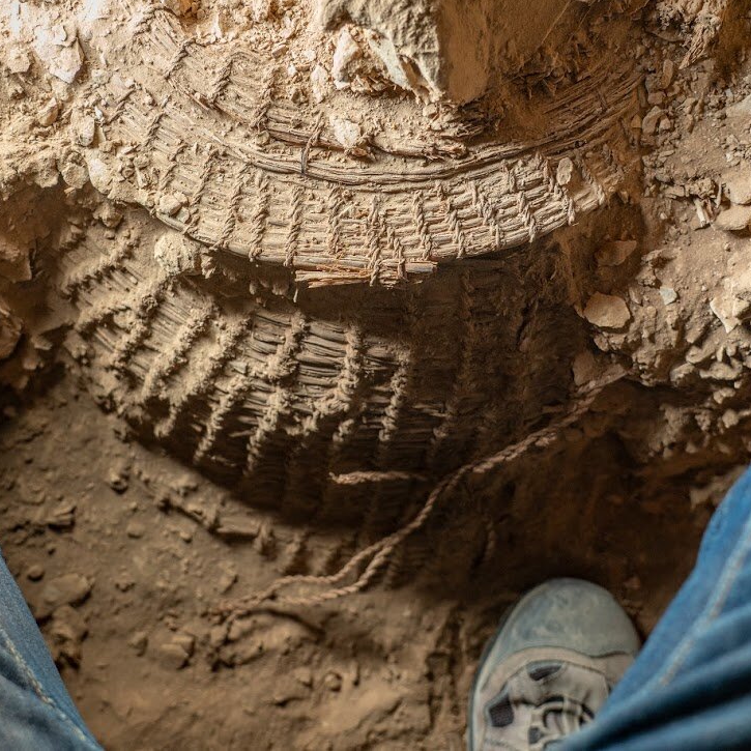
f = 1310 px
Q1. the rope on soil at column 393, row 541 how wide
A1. approximately 9 millimetres

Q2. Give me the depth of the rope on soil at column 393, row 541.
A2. approximately 957 millimetres

